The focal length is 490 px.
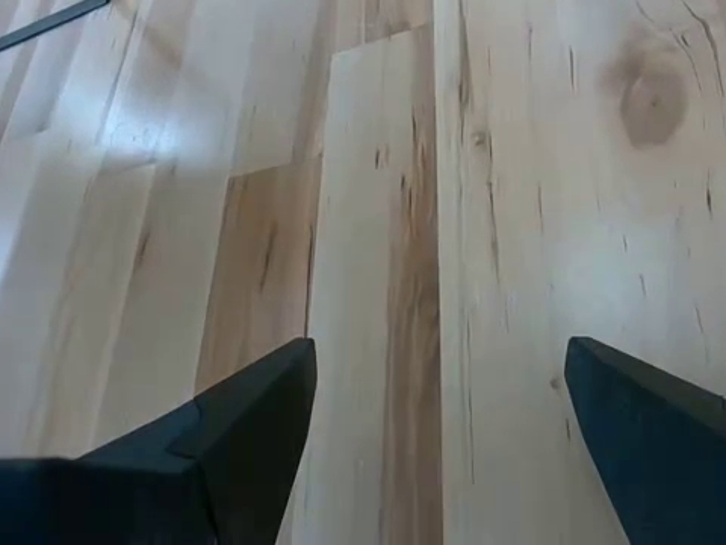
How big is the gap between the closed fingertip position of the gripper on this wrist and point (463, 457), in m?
0.03

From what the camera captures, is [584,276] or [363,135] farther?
[363,135]

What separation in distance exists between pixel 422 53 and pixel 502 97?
0.04 m

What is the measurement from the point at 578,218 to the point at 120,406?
167 mm

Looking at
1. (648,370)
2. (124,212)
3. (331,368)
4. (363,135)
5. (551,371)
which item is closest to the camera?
(648,370)

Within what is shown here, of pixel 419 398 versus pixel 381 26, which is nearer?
pixel 419 398

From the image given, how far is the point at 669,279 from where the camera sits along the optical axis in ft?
0.38

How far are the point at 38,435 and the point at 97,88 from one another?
0.18 metres

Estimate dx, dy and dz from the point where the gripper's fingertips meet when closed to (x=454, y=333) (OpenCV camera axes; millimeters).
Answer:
(7, -3, 28)

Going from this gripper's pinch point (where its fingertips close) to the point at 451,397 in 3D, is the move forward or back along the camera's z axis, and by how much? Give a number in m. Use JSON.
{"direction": "forward", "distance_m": 0.022}

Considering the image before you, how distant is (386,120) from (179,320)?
0.10m

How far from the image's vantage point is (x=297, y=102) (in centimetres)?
20.0

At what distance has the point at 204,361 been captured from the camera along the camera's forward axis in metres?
0.17

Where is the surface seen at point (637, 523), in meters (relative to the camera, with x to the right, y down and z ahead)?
(0.046, 0.042, 0.078)

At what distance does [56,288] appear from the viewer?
0.738 ft

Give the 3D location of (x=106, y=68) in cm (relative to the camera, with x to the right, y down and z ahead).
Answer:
(-14.0, -11.2, 27.9)

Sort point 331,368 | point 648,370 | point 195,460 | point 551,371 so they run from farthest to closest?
point 331,368 > point 551,371 > point 648,370 > point 195,460

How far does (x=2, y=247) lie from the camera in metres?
0.26

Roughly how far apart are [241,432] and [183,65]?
0.23m

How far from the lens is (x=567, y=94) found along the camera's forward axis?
147 millimetres

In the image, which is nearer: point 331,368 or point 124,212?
point 331,368

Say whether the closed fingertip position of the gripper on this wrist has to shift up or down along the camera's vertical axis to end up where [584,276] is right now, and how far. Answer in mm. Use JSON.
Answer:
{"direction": "up", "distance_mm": 19}

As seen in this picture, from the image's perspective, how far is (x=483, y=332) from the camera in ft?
0.43

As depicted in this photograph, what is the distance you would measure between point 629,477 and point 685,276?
0.06 meters

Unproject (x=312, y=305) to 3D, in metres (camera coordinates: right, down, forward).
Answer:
(-0.016, 0.011, 0.161)

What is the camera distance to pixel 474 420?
12.5cm

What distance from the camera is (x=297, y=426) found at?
9.3 centimetres
